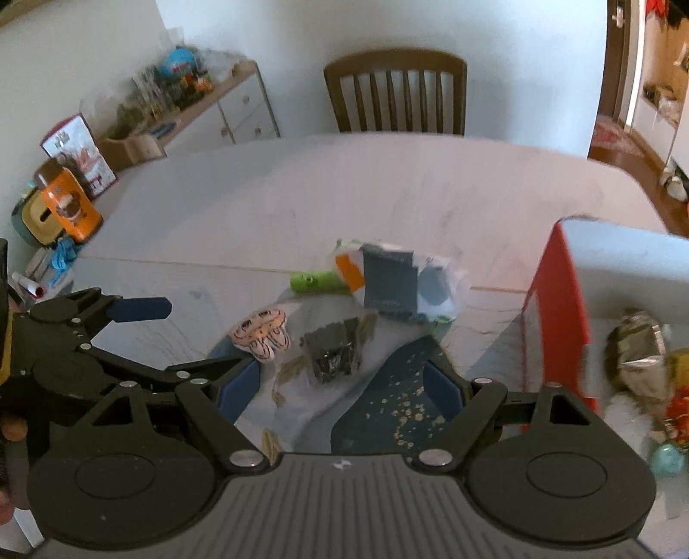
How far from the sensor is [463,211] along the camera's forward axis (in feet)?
1.11

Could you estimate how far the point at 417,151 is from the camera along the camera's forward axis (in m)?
0.43

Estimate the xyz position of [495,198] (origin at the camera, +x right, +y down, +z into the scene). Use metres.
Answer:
(0.183, -0.106, 0.343)

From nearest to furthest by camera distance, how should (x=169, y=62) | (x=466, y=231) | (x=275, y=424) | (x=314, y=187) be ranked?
(x=275, y=424) < (x=466, y=231) < (x=314, y=187) < (x=169, y=62)

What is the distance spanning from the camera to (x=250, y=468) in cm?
5.3

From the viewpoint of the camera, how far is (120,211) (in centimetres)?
52.7

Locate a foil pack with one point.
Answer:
(639,351)

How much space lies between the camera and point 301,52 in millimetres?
906

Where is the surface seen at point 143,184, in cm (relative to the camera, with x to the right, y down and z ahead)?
(-43.0, -22.1, 57.3)

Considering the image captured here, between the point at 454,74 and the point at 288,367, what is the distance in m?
0.94

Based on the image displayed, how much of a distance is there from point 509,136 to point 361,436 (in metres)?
1.19

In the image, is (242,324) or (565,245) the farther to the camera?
(242,324)

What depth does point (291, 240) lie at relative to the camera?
360 millimetres

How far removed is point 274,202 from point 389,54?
0.75 meters

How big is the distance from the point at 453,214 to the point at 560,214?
138 mm

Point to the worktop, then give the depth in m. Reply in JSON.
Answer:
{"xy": [344, 193], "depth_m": 0.393}

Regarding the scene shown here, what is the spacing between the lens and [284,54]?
3.012ft

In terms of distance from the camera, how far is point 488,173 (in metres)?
0.37

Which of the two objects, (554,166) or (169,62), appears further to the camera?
(169,62)
